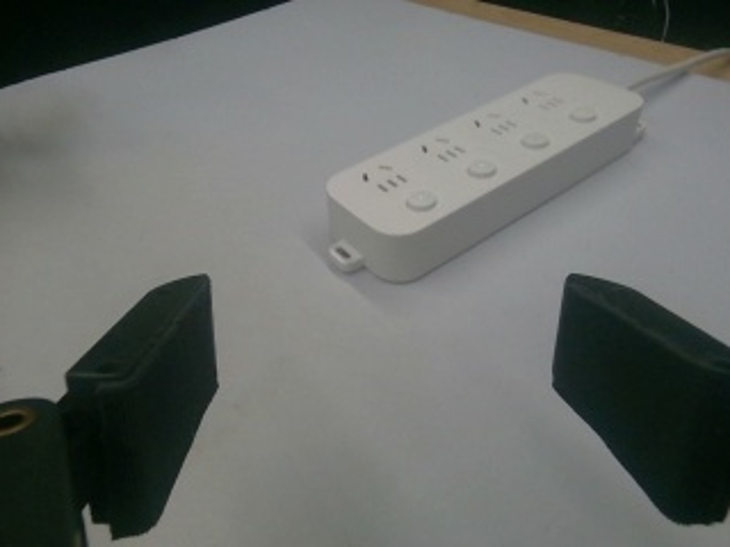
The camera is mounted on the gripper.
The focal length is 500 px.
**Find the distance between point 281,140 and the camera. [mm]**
Point 281,140 sits about 368 millimetres away.

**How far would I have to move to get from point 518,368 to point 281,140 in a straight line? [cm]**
Close to 24.4 centimetres.

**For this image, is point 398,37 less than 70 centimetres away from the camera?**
Yes.

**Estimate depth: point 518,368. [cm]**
Estimated at 21.3 centimetres.

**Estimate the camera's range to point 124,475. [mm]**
I'd say 66 millimetres.

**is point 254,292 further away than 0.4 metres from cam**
No.

